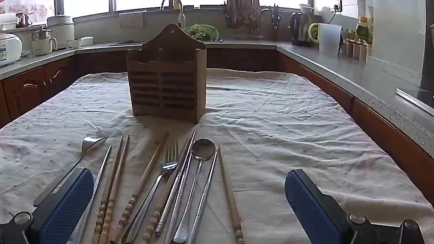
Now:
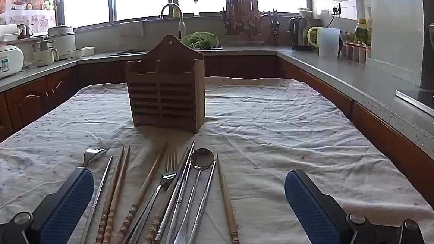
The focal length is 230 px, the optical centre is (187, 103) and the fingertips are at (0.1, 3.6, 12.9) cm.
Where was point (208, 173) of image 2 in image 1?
[209, 164]
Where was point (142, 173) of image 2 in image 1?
[142, 163]
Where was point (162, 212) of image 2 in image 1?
[162, 203]
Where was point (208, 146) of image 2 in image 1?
[210, 137]
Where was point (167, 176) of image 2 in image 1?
[168, 166]
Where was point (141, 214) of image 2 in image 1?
[141, 205]
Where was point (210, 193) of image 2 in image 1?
[211, 185]
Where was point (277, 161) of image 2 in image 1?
[279, 153]
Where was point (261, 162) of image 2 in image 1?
[263, 154]
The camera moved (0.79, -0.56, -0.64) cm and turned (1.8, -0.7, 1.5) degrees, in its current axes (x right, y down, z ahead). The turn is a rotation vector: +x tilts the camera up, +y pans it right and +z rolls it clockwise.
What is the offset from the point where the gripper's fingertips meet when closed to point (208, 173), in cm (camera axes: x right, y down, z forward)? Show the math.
In image 1: (209, 164)
Lens distortion: small
Corrected for the turn = (209, 164) rotated by (-1.8, 0.7, -1.5) degrees = (214, 171)
Parallax in x = 214 − 208 = 6 px, too small to triangulate
Estimated depth ≈ 31.1 cm
Right of the camera ≈ 2.9 cm
Down from the camera ≈ 9.9 cm
From the fingertips = (right, down, depth) − fingertips = (2.9, 9.9, 31.1) − (0.1, 3.6, 12.9) = (2.8, 6.3, 18.2) cm
If I closed now, would that point be between the fingertips? no
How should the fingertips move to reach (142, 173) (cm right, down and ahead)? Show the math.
In image 1: (142, 163)
Lens distortion: small
Corrected for the turn = (142, 163) rotated by (-1.8, 0.7, -1.5) degrees = (146, 172)
Parallax in x = 146 − 142 = 4 px, too small to triangulate
Estimated depth ≈ 31.4 cm
Right of the camera ≈ -6.5 cm
Down from the camera ≈ 10.1 cm
From the fingertips = (right, down, depth) − fingertips = (-6.5, 10.1, 31.4) − (0.1, 3.6, 12.9) = (-6.6, 6.5, 18.5) cm
If I closed now, would that point be between the fingertips? no
